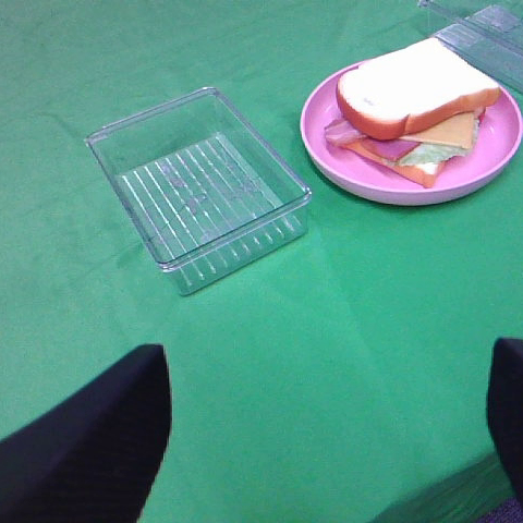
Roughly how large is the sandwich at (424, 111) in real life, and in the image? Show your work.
Physical size ≈ 14.1 cm
Endpoints: (346, 72), (476, 138)
Size in pixels = √((476 − 346)² + (138 − 72)²) = 146 px
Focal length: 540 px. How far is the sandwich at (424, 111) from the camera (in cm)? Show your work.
Distance from the camera = focal length × physical size / size in pixels = 540 × 14.1 / 146 = 52.2 cm
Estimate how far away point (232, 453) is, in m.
0.351
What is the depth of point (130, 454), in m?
0.098
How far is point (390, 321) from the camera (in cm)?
40.8
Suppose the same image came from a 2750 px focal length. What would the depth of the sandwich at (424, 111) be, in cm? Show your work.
Distance from the camera = focal length × physical size / size in pixels = 2750 × 14.1 / 146 = 265.6 cm
